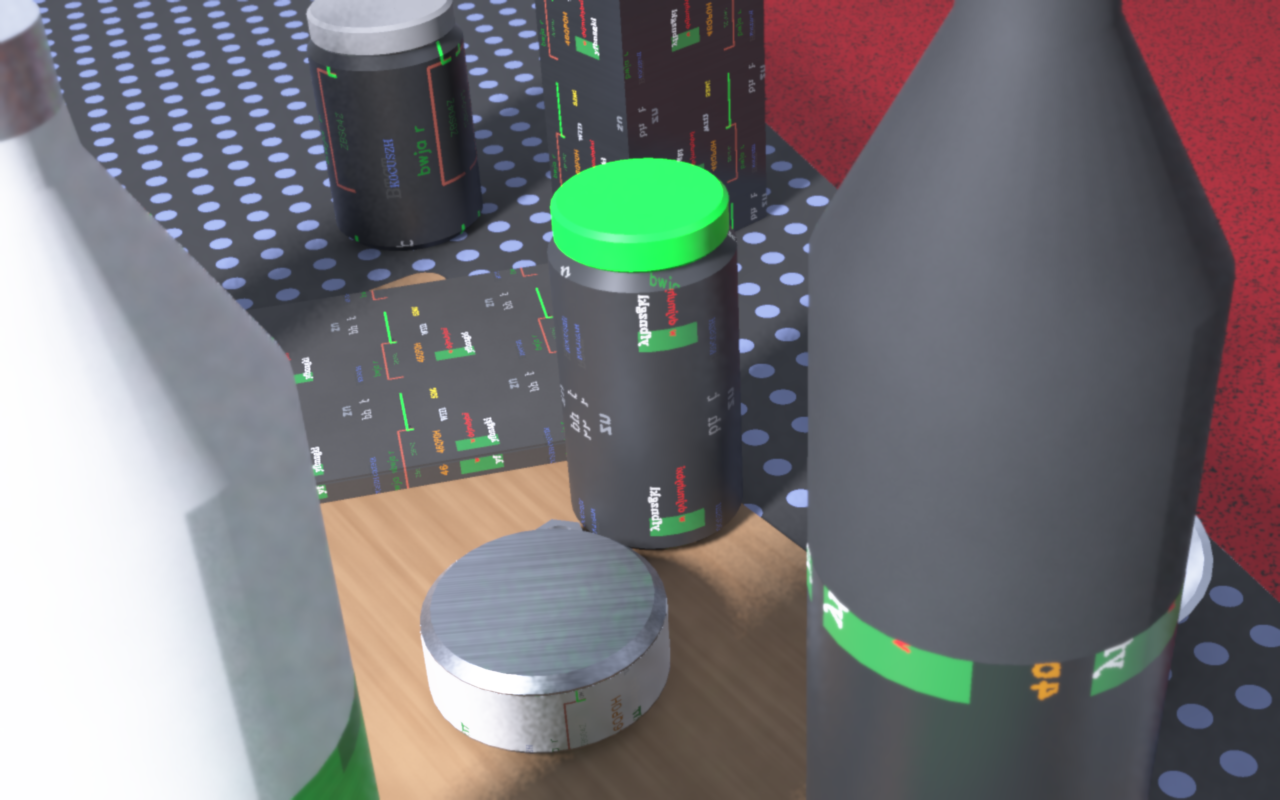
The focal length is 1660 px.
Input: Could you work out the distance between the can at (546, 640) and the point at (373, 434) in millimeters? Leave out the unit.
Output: 183
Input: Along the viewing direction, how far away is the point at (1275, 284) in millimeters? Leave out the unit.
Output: 2195
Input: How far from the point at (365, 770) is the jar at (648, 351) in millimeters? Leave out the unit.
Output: 246
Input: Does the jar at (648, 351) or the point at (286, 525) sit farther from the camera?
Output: jar at (648, 351)
